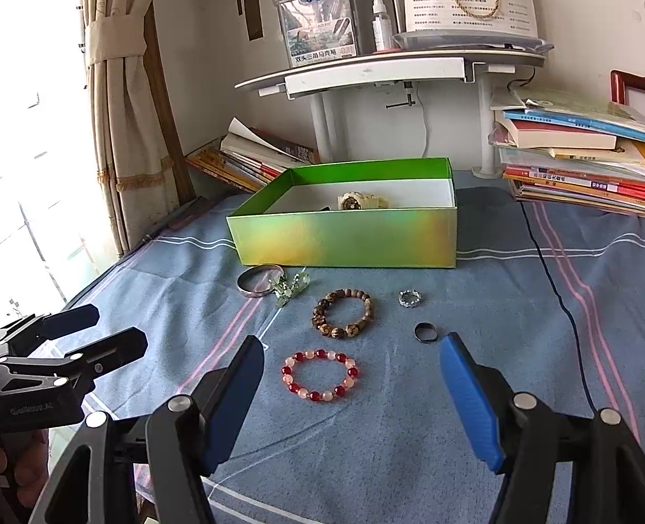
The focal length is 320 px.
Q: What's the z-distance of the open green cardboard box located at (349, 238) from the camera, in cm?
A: 34.7 cm
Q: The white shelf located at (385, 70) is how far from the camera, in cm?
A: 34.4 cm
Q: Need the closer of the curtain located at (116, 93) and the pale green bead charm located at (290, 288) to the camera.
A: the pale green bead charm
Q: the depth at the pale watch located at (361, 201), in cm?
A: 45.7 cm
